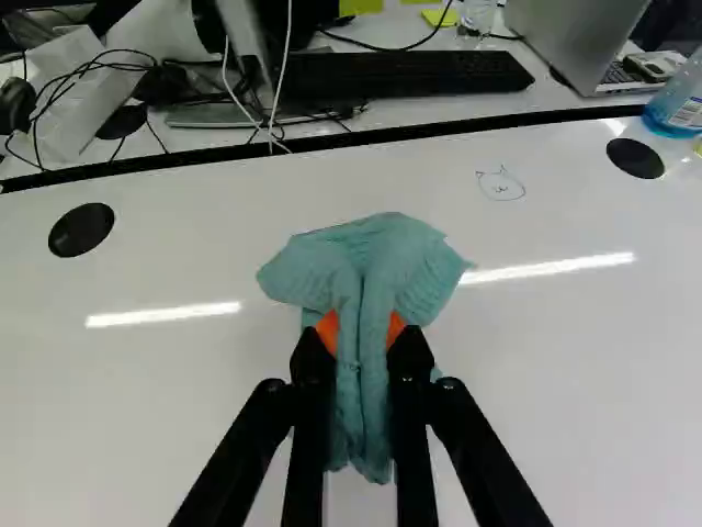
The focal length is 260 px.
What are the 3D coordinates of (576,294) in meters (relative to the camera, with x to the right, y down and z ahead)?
(0.255, 0.025, 0.307)

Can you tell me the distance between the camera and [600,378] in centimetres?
26.7

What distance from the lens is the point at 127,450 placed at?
0.24 metres

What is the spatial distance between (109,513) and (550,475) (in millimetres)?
389

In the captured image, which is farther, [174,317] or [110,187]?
[110,187]

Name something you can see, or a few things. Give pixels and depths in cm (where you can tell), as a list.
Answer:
- white glossy table (570,374): 26.8 cm
- small cat-face drawing (501,186): 38.1 cm
- blue-green textured cloth towel (378,258)

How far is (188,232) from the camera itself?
1.147 feet

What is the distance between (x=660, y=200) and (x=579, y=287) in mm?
224

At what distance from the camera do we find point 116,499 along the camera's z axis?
21.9cm

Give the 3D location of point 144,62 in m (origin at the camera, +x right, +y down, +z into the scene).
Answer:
(-0.390, -0.381, 0.456)

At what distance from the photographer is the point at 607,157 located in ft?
1.33

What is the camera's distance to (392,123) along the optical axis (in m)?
0.43

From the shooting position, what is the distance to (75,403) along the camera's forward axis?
0.831 feet

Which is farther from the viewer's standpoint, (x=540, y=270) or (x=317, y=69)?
(x=317, y=69)

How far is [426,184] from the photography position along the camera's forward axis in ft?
1.26

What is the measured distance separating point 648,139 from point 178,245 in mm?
753

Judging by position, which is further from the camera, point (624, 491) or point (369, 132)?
point (369, 132)

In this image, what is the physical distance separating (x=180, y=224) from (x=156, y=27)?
14.53 inches
